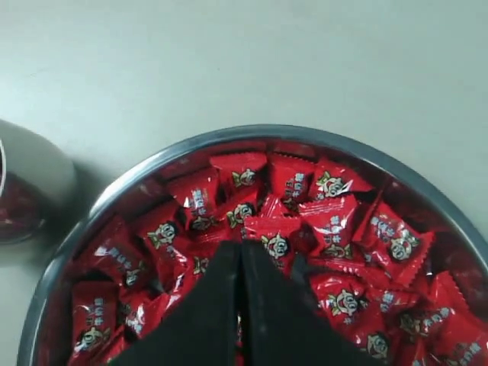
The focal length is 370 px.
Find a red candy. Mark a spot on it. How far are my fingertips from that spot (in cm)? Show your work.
Where the fingertips would meet: at (241, 267), depth ≈ 12.0 cm
Red candy: at (334, 179), depth ≈ 19.5 cm
Forward = object depth − fingertip depth = 19.5 − 12.0 = 7.5 cm
Right of the fingertips ≈ 4.8 cm
Down from the fingertips ≈ -2.6 cm
Total distance = √(forward² + right² + down²) = √(7.5² + 4.8² + (-2.6)²) = 9.3 cm
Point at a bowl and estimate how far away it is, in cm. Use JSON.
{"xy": [460, 249], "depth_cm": 17.9}
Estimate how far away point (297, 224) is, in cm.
19.7
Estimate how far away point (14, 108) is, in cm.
24.3
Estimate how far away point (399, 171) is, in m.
0.183
